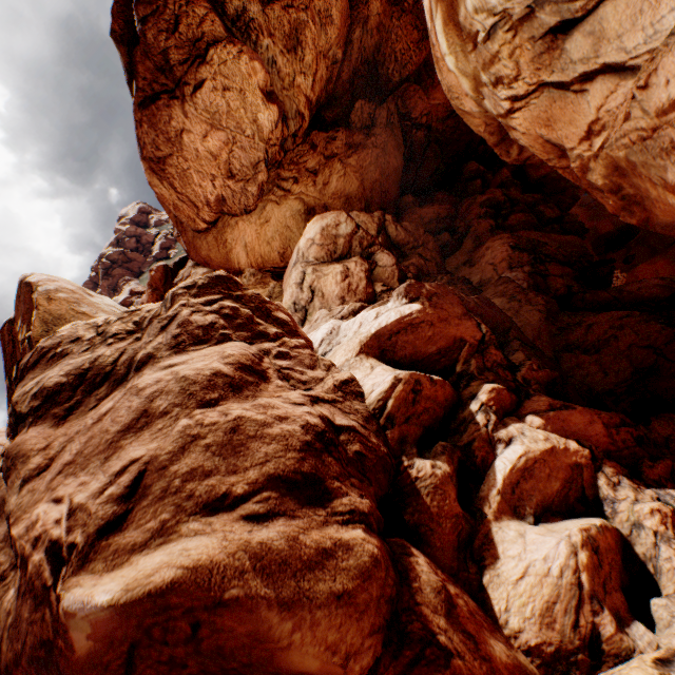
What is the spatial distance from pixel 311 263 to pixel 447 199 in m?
20.6

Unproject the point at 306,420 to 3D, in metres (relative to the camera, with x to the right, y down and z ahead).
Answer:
(-0.89, 2.36, 9.63)

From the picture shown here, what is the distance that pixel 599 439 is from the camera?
1151cm

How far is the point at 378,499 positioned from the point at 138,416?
293 inches

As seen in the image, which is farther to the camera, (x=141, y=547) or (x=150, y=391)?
(x=150, y=391)

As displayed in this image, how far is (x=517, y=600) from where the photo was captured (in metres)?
8.88

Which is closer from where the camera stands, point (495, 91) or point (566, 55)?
point (566, 55)

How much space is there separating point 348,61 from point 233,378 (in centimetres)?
2830

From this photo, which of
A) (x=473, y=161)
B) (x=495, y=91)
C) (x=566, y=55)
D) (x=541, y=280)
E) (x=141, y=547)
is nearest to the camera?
(x=141, y=547)

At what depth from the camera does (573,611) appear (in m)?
8.14

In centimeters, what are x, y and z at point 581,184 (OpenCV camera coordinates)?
(834, -524, 1153)

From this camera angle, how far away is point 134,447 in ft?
29.8

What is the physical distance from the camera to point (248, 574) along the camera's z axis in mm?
6664

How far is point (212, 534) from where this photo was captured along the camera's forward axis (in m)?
7.26

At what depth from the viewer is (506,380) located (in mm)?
13484

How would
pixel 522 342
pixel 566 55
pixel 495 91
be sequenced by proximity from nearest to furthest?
1. pixel 566 55
2. pixel 495 91
3. pixel 522 342

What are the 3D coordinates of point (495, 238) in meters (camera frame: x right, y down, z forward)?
(13.02, -8.14, 27.88)

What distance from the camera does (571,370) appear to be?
59.9 ft

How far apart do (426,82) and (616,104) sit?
90.2 feet

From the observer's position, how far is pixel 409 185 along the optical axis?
36344 millimetres

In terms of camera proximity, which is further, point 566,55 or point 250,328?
point 250,328

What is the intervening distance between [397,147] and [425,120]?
10.7ft

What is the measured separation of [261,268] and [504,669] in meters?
31.7
